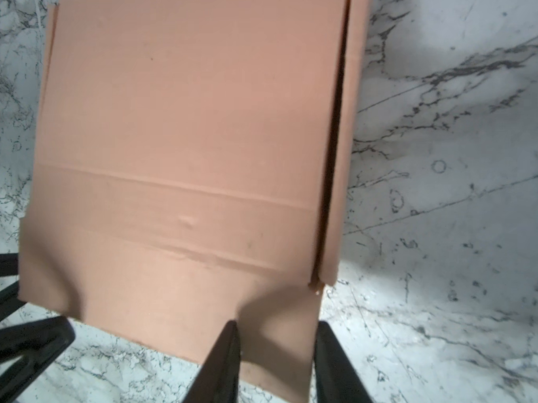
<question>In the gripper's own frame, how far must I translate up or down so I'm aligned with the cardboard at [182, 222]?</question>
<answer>up 3.1 centimeters</answer>
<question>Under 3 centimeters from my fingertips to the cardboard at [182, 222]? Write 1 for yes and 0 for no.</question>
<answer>0</answer>
